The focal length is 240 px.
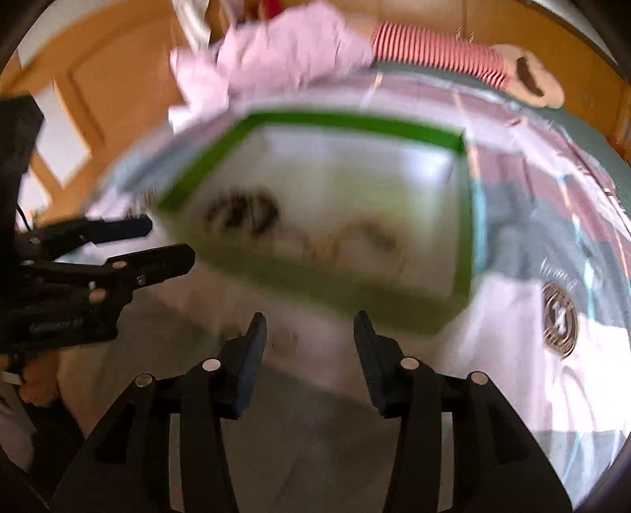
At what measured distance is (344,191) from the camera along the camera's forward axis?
0.27 meters

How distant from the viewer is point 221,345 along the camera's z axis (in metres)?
0.19

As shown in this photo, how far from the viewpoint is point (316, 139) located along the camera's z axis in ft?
0.97

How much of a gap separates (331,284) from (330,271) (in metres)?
0.02

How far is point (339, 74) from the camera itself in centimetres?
51.3

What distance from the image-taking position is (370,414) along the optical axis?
0.480 ft

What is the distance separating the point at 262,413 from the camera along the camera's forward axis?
15.6 centimetres

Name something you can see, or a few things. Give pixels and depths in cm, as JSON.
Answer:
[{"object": "green-rimmed box", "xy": [355, 124], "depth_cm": 25.5}]

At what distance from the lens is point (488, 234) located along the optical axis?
0.676 feet

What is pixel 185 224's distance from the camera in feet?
0.58

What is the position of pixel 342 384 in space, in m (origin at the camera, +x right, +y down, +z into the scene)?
(0.023, 0.095, 0.162)

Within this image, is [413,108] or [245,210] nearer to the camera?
[245,210]

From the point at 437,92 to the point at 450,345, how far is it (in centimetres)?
58.5

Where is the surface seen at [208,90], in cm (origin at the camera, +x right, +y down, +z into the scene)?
(-23.8, -38.3, 42.4)

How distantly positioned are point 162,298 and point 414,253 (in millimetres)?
261

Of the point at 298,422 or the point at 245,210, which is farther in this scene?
the point at 245,210

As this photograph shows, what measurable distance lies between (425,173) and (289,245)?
18.9 cm

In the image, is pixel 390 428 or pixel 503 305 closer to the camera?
pixel 390 428
